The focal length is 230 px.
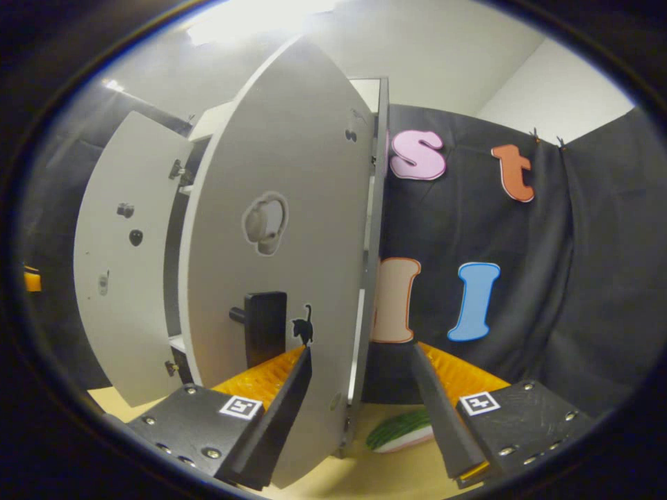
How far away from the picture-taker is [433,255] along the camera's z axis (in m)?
0.620

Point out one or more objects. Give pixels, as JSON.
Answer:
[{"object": "watermelon-slice toy", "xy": [399, 430]}, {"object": "black handle", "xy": [263, 333]}]

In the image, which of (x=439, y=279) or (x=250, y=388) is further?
(x=439, y=279)

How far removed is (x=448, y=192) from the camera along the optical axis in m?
0.607

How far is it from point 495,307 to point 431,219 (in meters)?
0.409

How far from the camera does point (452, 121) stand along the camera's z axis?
0.610m

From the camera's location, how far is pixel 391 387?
0.654 metres

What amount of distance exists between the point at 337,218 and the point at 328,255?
4.9cm

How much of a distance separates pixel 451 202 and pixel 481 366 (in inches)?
27.12

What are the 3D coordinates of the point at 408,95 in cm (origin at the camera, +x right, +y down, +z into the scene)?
(60.2, -155.1, 141.9)

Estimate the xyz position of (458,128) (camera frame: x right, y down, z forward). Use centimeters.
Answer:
(43.7, -51.2, 60.4)

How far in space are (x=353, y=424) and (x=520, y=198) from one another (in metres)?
0.878

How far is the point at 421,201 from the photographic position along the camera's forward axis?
626 millimetres

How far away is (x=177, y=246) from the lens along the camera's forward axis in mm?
479

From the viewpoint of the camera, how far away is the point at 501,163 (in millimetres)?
564

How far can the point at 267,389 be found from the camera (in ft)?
0.277

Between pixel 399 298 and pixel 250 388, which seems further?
pixel 399 298
